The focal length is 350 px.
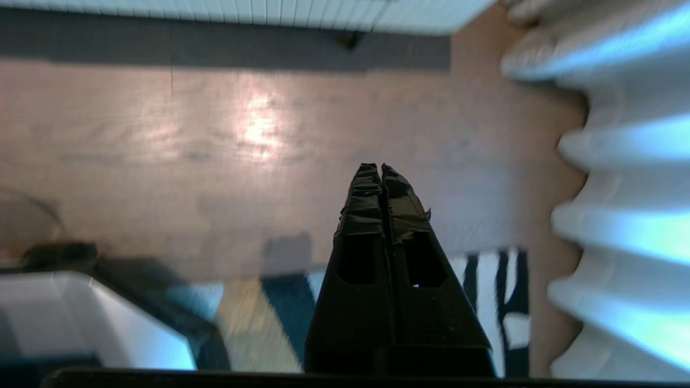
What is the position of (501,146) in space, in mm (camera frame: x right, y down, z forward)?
(339, -107, 755)

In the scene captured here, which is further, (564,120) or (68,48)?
(564,120)

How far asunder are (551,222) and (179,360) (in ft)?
2.556

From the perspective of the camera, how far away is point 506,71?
2.447 ft

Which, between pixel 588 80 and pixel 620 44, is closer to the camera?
pixel 620 44

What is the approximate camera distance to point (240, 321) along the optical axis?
657 millimetres

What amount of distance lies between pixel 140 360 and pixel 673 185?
2.814 ft

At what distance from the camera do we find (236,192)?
650mm

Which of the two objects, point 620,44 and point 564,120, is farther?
point 564,120

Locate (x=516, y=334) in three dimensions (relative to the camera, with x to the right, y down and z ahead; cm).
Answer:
(38.0, 31.2, 77.0)

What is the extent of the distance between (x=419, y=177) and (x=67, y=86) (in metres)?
0.658

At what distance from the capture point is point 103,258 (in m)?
0.610

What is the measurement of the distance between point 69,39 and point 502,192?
87.0 cm

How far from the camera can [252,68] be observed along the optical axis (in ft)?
2.120

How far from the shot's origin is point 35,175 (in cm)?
58.2

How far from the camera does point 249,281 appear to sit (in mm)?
659

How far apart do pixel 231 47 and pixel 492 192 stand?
606mm

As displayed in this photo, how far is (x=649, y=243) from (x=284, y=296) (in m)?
0.673

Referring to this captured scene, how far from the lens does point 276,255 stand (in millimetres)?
667

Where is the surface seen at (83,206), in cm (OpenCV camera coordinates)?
(-45.8, 2.0, 59.9)

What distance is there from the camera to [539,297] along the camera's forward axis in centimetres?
78.2
